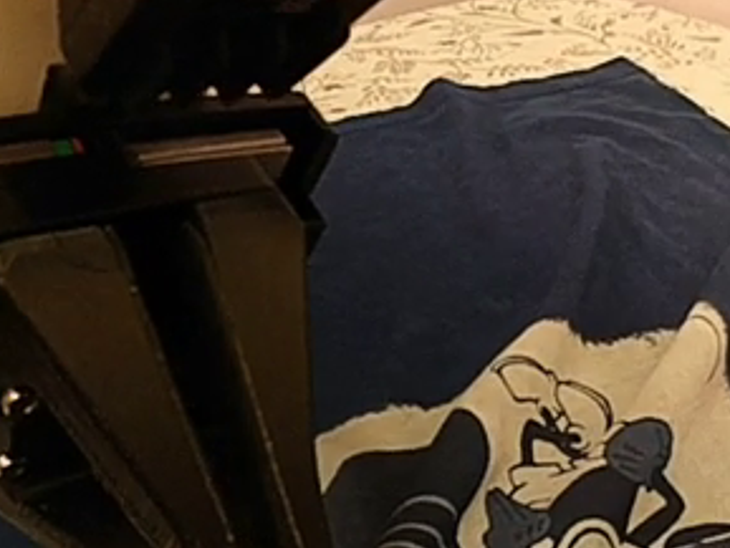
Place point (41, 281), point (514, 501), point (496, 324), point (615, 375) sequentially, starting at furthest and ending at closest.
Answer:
point (496, 324) > point (615, 375) > point (514, 501) > point (41, 281)

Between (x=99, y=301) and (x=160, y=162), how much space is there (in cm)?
3.1

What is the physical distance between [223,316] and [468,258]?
22.1 cm

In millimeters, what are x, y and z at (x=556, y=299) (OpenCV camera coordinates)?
(69, 8, 308)

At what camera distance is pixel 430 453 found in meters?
0.247

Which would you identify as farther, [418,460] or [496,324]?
[496,324]

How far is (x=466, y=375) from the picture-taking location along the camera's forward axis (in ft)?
0.908

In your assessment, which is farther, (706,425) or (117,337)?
(706,425)

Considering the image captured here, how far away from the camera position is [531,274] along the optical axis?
12.92 inches

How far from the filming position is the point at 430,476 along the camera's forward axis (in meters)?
0.238

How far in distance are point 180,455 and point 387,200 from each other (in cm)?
28.7

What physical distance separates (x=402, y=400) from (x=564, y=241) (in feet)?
0.378

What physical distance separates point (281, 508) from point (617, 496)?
0.133 meters

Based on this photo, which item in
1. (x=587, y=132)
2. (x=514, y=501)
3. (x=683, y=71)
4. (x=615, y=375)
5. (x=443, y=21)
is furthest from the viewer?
(x=443, y=21)

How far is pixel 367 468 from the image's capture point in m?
0.244

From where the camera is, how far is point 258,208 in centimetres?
14.3

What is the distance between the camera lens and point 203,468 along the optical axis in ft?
0.400

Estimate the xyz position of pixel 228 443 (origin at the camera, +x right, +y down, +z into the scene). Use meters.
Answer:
(-0.021, 0.026, 0.129)

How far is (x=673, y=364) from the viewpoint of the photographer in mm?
261

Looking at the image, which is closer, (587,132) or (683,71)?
(587,132)

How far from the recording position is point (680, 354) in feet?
0.860

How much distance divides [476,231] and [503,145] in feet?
0.305

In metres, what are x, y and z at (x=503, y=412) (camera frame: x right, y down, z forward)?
(0.043, 0.042, 0.259)
